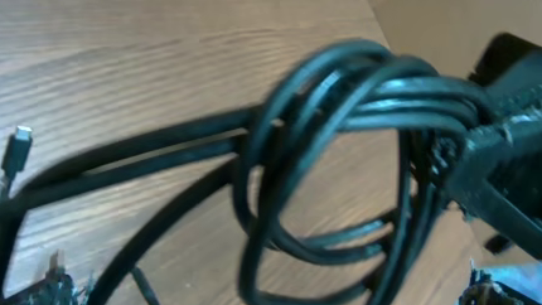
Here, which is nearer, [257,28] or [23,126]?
[23,126]

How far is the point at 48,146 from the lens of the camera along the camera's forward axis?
369mm

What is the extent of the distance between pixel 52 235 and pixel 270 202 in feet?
1.078

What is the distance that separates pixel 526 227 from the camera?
13.4 centimetres

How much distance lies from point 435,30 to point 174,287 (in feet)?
2.183

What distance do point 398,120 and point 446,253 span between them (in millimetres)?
737

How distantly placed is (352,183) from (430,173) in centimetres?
52.4

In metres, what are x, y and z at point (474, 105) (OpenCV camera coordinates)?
(0.053, -0.012, 0.105)

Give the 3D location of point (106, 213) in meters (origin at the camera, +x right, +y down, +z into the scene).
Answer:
(-0.153, 0.057, 0.383)

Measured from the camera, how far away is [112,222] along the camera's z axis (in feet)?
1.261

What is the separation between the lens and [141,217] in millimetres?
403

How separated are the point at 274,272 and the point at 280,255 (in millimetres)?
23

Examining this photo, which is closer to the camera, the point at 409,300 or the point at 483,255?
the point at 409,300

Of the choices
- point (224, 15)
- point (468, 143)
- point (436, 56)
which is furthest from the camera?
point (436, 56)

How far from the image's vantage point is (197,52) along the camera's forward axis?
0.511 meters

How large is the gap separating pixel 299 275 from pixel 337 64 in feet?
1.493

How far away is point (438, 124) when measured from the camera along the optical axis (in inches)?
3.94

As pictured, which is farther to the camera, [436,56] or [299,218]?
[436,56]

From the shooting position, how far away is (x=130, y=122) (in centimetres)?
42.5

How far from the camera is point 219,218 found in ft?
1.508

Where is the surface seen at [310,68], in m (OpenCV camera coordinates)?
(0.008, -0.017, 0.082)

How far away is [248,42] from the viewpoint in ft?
1.887

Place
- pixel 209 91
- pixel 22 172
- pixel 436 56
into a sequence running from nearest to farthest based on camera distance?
pixel 22 172 < pixel 209 91 < pixel 436 56
